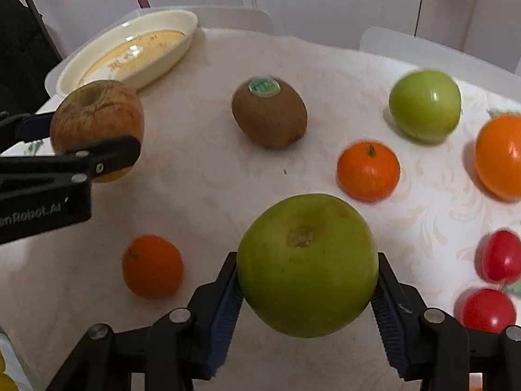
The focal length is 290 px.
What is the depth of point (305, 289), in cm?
7.8
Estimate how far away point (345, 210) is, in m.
0.095
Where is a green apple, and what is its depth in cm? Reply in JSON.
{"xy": [307, 264], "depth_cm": 8.0}
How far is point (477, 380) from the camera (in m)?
0.108
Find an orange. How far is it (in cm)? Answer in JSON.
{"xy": [513, 160], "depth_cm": 14.6}
